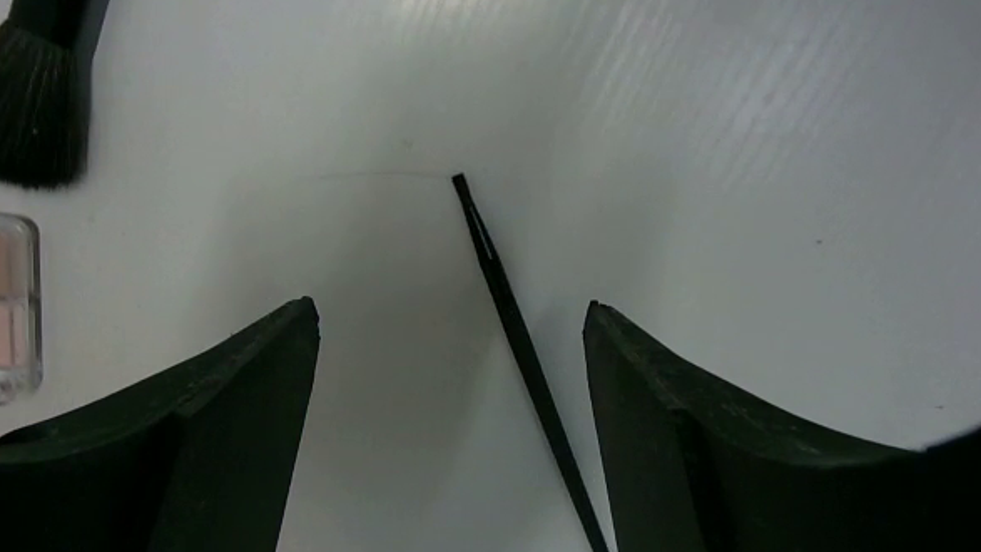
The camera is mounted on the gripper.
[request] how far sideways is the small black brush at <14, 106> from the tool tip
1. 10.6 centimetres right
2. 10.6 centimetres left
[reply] 2.
